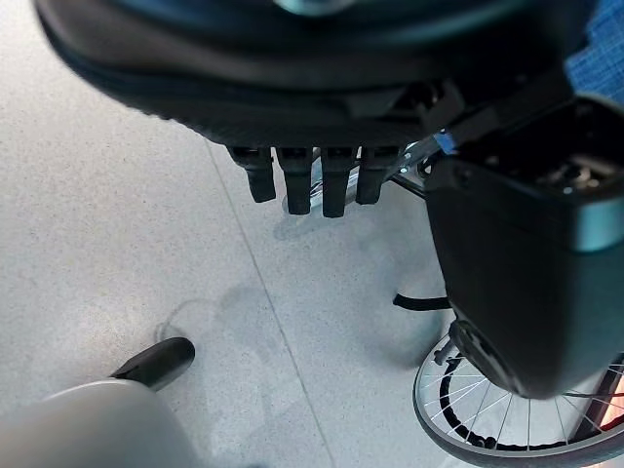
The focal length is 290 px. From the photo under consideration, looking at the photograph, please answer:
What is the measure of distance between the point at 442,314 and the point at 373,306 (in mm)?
204

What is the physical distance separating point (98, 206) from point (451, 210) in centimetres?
65.1

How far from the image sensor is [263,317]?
62.7 centimetres

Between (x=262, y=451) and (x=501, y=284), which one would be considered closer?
(x=501, y=284)

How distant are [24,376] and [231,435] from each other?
0.372 metres

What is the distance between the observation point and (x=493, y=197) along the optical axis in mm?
73

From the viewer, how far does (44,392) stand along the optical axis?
504mm

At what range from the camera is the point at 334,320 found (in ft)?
2.240

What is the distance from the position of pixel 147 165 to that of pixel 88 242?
17.7 cm

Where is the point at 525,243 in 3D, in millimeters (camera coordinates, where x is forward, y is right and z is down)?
(72, 49, 0)

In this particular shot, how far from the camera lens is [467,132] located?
7.7 centimetres

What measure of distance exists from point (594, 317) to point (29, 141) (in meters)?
0.775

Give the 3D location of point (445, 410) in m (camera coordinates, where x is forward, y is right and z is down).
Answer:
(0.661, 0.266, 0.370)

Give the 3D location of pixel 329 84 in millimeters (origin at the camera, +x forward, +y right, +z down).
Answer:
(71, 1, -39)

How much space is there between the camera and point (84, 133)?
54.7 centimetres

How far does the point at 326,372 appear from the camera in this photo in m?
0.669

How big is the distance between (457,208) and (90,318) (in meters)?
0.657

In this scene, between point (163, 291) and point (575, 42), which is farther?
point (163, 291)

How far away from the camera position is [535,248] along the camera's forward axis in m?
0.071

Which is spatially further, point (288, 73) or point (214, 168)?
point (214, 168)

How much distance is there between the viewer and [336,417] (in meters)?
0.672
